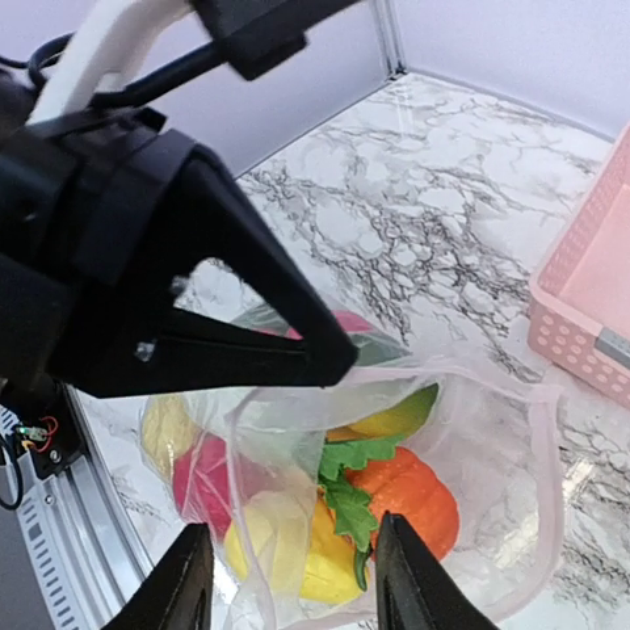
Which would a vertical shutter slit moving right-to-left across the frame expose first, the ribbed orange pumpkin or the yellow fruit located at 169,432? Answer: the ribbed orange pumpkin
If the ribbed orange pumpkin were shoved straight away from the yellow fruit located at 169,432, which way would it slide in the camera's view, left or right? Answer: right
